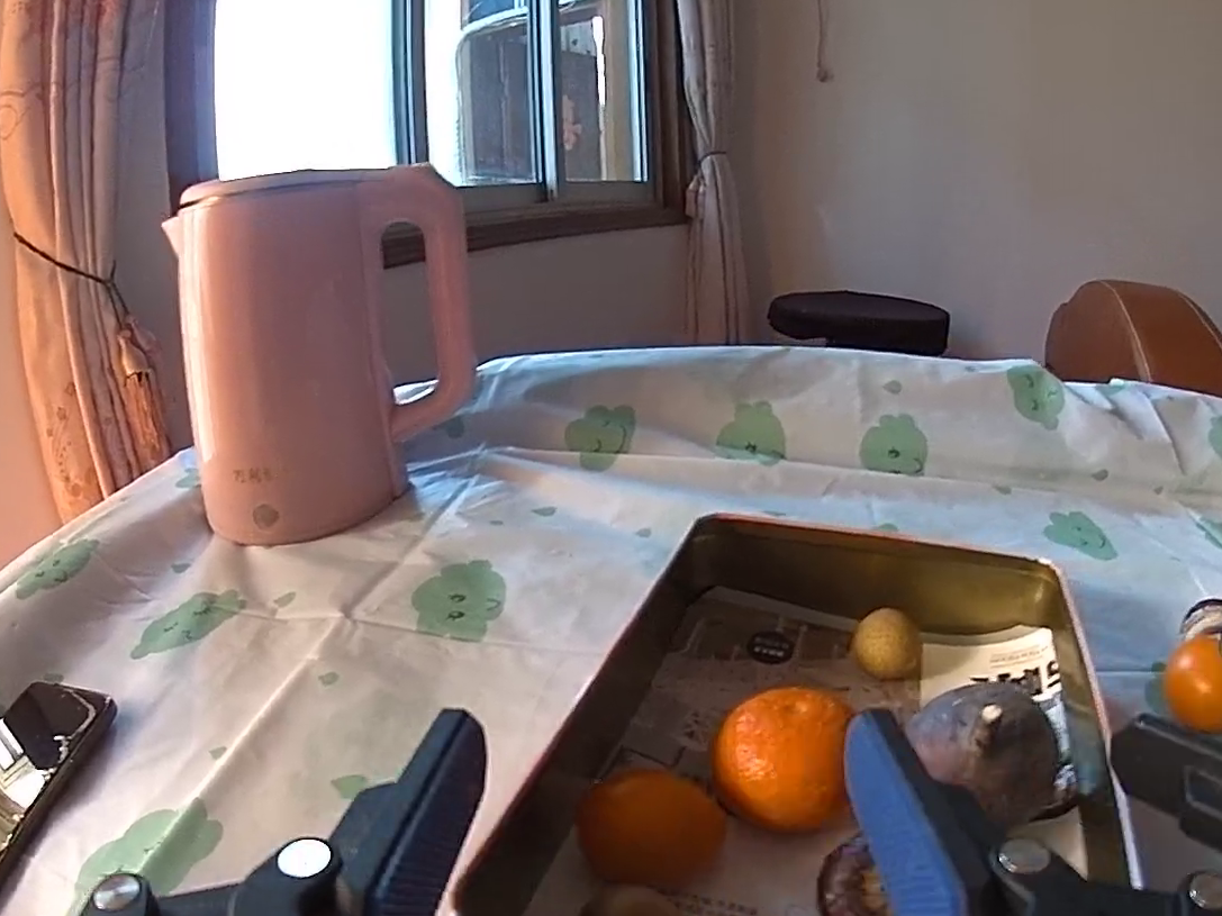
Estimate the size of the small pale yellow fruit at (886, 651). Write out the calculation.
Actual size ≈ 2.6 cm
Opposite edges: (886, 608), (886, 679)
Size in pixels = 679 - 608 = 71 px
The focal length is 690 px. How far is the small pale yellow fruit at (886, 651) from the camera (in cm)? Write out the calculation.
Depth = focal length · actual size / size in pixels = 690 · 2.6 / 71 = 25.3 cm
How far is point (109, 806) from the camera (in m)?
0.178
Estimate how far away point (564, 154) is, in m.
1.680
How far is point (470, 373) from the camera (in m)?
0.397
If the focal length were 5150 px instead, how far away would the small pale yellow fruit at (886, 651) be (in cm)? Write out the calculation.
Depth = focal length · actual size / size in pixels = 5150 · 2.6 / 71 = 188.6 cm
